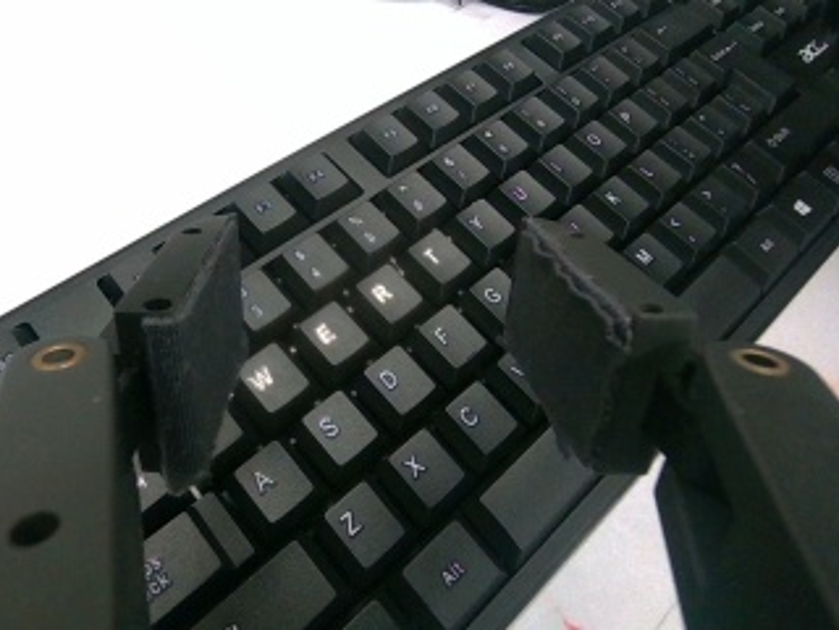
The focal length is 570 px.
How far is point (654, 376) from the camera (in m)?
0.08
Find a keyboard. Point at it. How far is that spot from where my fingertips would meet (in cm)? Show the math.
Where the fingertips would meet: pixel (363, 290), depth ≈ 10.8 cm
Keyboard: pixel (656, 124), depth ≈ 19.0 cm
Ahead = object depth - fingertip depth = 19.0 - 10.8 = 8.2 cm
Right of the fingertips ≈ 10.2 cm
Down from the fingertips ≈ -5.9 cm
Distance = sqrt(ahead^2 + right^2 + down^2) = sqrt(8.2^2 + 10.2^2 + (-5.9)^2) = 14.4 cm
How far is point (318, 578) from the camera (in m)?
0.12
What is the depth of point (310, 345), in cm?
13.9
